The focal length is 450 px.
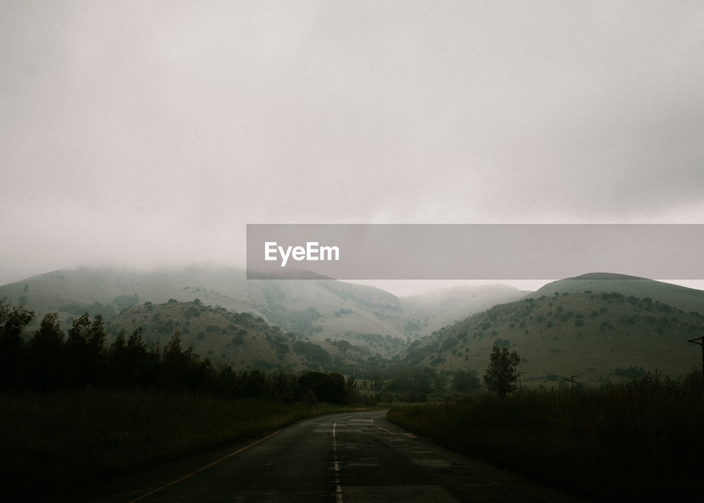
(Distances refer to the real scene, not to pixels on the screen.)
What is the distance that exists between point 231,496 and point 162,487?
9.12ft

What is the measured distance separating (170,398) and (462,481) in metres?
25.5

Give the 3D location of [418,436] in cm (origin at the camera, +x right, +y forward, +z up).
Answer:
(437, 2989, -1217)

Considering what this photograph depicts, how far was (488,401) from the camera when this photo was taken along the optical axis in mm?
25531

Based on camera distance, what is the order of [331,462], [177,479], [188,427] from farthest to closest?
[188,427] > [331,462] > [177,479]

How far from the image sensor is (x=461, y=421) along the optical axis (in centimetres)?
2619

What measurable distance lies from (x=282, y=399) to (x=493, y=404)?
53.4m

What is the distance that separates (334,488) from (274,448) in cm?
1177

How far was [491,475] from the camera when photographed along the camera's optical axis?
1461 centimetres

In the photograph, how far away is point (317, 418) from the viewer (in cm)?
5800

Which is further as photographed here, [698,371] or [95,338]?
[95,338]

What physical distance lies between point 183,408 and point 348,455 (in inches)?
625

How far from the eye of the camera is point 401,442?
83.5 feet

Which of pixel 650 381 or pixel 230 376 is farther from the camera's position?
pixel 230 376

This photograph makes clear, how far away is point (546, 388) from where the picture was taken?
25.5 m

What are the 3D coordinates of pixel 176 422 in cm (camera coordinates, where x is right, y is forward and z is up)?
(-1048, 2703, -1022)

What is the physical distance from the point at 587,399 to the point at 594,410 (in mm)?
1981

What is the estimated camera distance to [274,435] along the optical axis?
32.2 meters

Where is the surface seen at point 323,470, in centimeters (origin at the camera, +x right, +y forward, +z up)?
(-100, 1572, -758)

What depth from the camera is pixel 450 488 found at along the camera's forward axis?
12250mm

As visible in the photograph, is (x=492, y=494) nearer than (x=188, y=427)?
Yes

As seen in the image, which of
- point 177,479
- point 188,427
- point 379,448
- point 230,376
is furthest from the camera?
point 230,376

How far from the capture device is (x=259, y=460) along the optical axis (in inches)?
722
